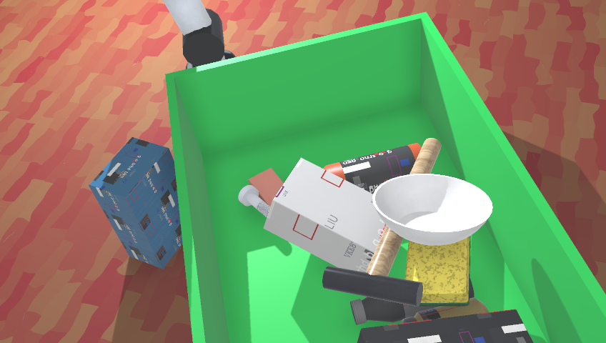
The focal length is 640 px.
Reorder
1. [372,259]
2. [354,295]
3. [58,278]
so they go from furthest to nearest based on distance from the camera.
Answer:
1. [58,278]
2. [354,295]
3. [372,259]

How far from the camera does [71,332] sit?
2.841 ft

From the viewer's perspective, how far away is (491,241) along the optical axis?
872 mm

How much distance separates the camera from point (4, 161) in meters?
1.119

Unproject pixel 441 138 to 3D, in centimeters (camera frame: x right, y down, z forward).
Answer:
(21.7, -5.2, 100.5)

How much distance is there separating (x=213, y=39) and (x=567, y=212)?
624 millimetres

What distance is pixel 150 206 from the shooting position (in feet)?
2.786

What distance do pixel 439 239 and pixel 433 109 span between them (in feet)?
1.186

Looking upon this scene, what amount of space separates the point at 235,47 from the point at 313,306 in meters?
0.607

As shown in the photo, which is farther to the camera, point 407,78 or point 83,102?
point 83,102

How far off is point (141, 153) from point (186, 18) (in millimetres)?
319

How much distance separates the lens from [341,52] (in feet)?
3.178

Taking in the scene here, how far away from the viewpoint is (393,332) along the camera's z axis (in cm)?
61.3

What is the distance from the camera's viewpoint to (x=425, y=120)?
104.6cm

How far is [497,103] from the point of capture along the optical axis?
1.054 metres

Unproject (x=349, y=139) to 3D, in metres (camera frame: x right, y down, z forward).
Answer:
(0.076, -0.051, 1.039)

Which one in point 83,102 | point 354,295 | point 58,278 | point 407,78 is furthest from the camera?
point 83,102

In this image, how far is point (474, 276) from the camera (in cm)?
83.9

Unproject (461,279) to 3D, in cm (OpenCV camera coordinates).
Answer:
(17.8, 12.2, 72.2)

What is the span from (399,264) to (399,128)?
10.40 inches

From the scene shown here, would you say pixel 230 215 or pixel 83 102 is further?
pixel 83 102

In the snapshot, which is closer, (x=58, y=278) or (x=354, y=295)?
(x=354, y=295)

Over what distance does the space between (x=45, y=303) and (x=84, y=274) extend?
64 mm
